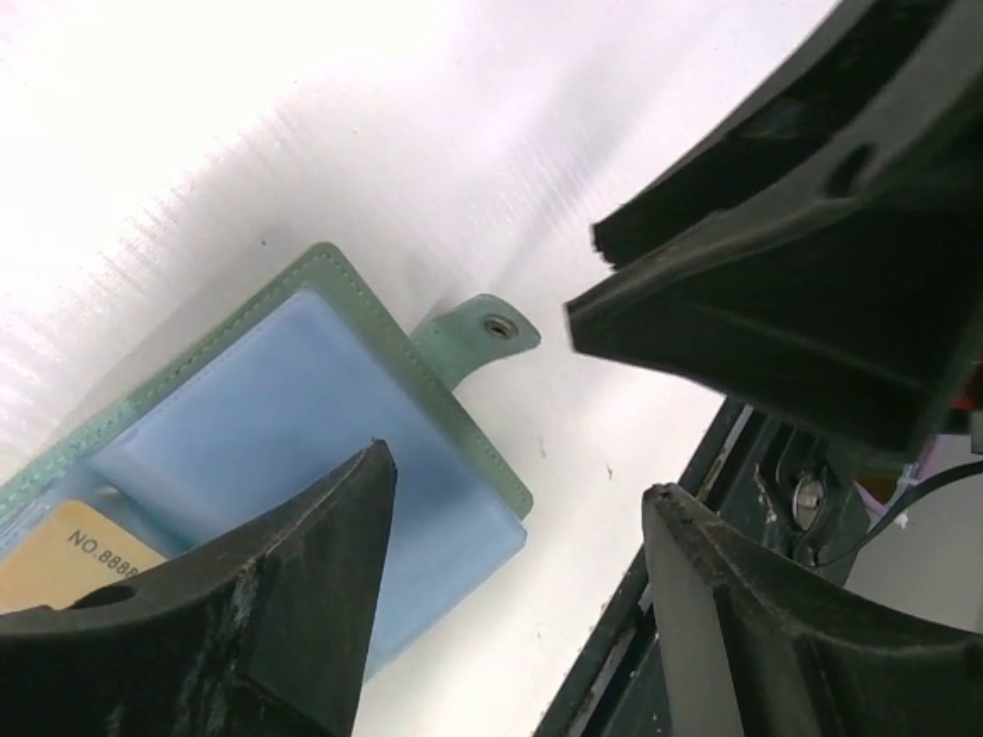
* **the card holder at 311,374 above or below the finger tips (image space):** above
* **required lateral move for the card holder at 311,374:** left
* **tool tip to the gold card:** 3.7 inches
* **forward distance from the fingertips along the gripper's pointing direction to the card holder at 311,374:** 1.2 inches
